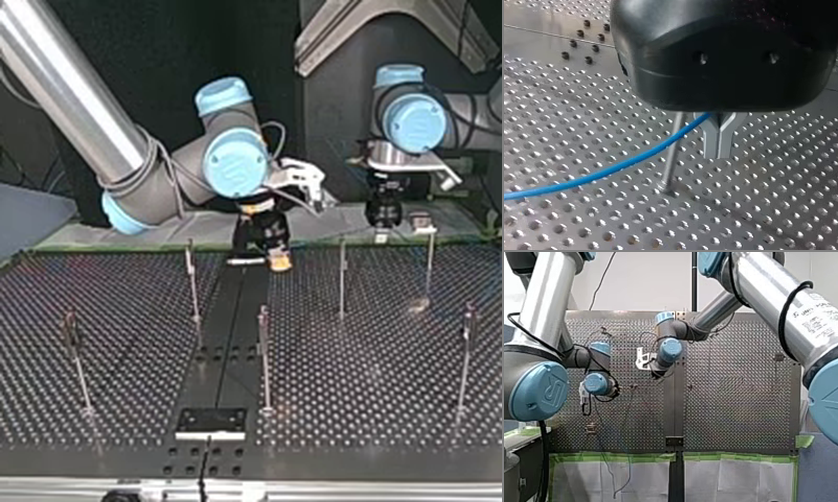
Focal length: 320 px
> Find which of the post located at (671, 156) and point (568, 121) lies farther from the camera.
point (568, 121)
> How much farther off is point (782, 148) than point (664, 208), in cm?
about 7.5 centimeters
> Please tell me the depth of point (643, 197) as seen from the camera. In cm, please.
about 30.1 centimeters
